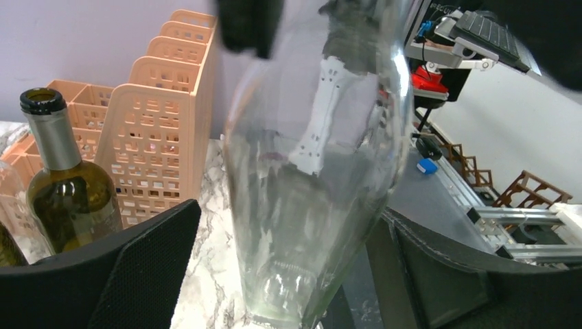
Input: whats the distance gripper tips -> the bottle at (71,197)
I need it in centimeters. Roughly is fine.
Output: 25 cm from the fingertips.
